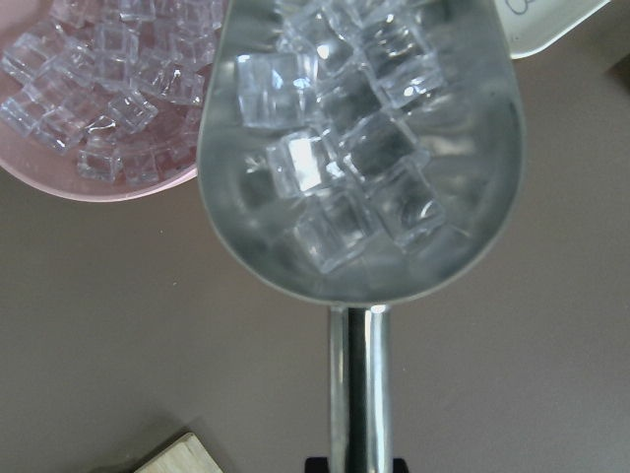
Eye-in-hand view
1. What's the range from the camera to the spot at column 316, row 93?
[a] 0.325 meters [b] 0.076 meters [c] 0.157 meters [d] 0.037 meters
c
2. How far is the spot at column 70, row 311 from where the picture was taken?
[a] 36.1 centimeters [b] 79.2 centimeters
a
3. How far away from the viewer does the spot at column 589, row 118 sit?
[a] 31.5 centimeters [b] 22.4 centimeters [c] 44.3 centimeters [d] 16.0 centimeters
a
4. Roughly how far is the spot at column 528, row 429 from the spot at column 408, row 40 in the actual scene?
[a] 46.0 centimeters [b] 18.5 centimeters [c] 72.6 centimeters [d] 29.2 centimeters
d
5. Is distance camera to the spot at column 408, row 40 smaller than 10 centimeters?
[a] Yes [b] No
b
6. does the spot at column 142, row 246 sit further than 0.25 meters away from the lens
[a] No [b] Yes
b
